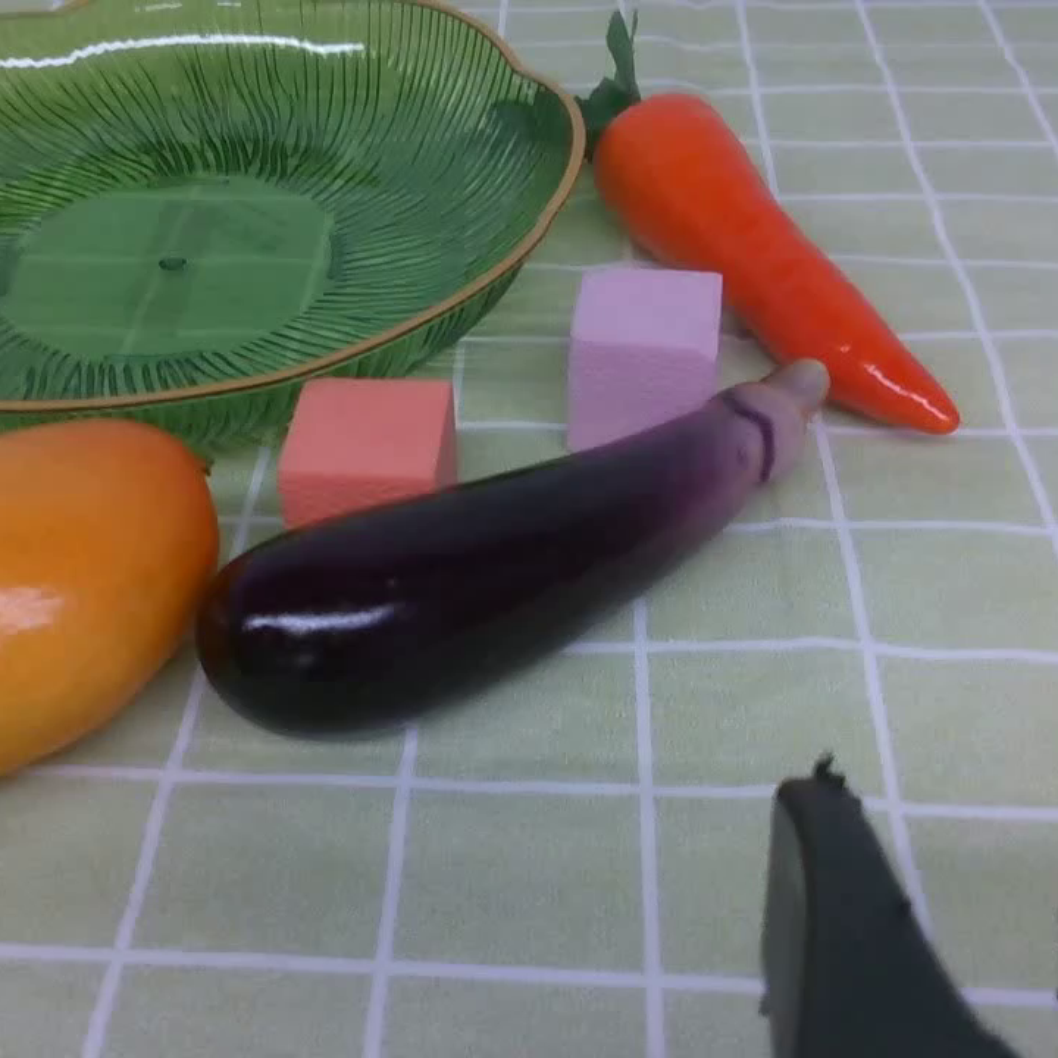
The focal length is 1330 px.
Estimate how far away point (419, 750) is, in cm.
26.9
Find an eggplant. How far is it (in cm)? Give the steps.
Pixel: (400, 600)
Endpoints: (498, 475), (556, 649)
Size in the image = √((556 − 498)² + (649 − 475)²) = 183 px
Physical size ≈ 3.7 cm
Distance from the camera = focal length × physical size ÷ size in the image = 1330 × 3.7 ÷ 183 = 26.9 cm
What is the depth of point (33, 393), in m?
0.363
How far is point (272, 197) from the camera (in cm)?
43.8
